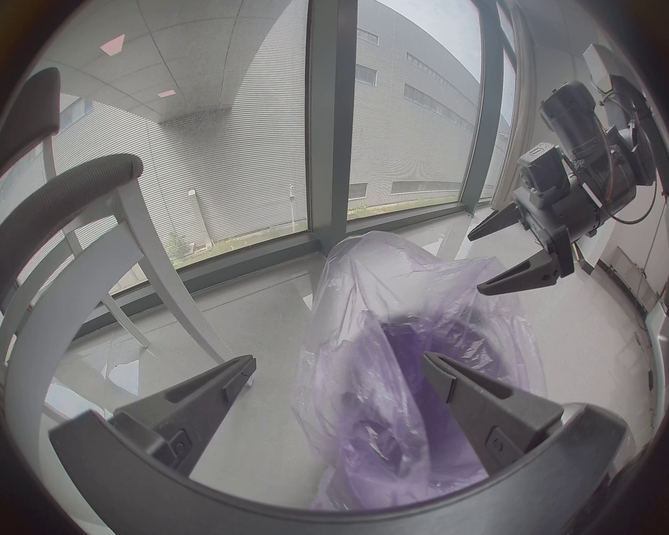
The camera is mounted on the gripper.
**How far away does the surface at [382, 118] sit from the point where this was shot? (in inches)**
24.3 in

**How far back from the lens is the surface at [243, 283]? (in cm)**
57.0 cm

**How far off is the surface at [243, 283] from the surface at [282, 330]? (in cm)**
23.2 cm

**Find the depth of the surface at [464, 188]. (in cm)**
122.5 cm

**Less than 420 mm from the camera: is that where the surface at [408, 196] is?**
No

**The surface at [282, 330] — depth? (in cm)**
45.3 cm

